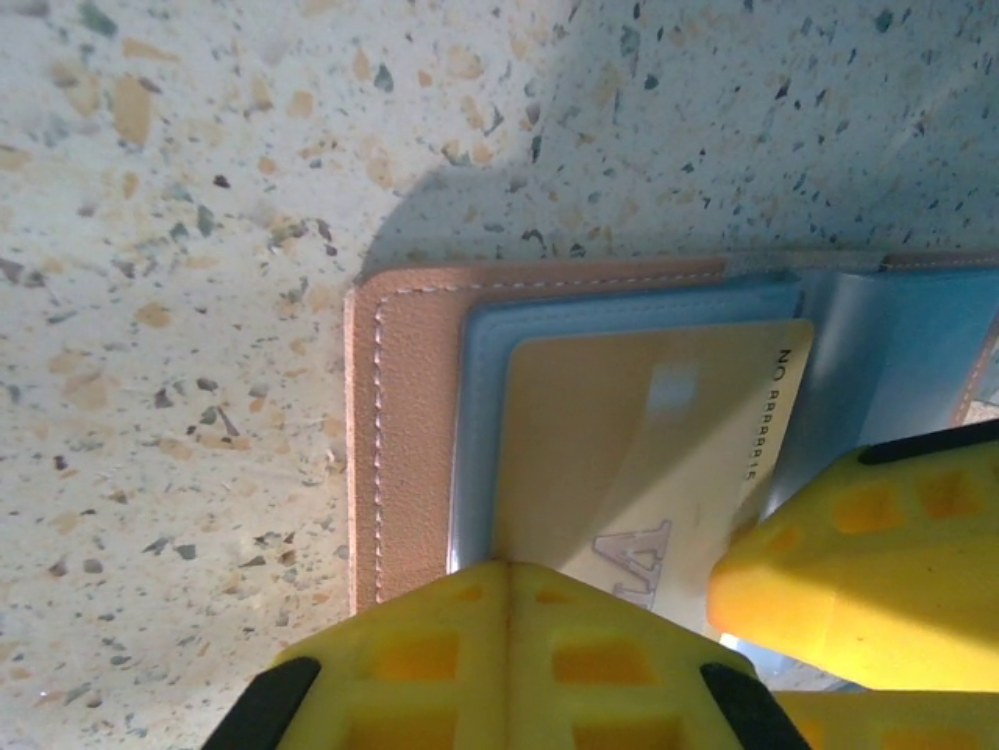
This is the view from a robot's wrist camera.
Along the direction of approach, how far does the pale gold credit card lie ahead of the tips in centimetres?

Roughly 1.1 cm.

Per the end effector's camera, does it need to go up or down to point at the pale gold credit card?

Camera frame says up.

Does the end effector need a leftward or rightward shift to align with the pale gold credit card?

Hmm, right.

